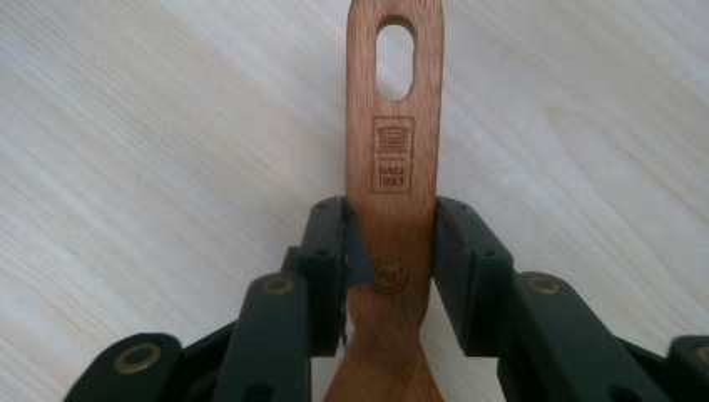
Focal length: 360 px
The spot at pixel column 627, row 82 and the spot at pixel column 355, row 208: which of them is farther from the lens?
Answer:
As for the spot at pixel column 627, row 82 and the spot at pixel column 355, row 208, the farther away is the spot at pixel column 627, row 82.
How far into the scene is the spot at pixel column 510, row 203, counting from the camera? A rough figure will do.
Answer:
The range from the camera to the spot at pixel column 510, row 203 is 14 cm.
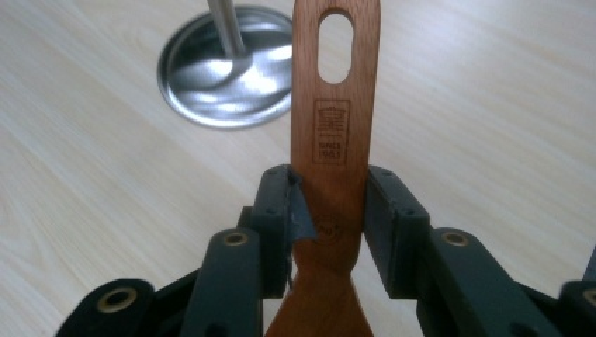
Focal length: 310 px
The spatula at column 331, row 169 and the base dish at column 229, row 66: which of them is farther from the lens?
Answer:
As for the spatula at column 331, row 169 and the base dish at column 229, row 66, the farther away is the base dish.
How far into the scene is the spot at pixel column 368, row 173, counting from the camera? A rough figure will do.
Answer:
The range from the camera to the spot at pixel column 368, row 173 is 10 cm.
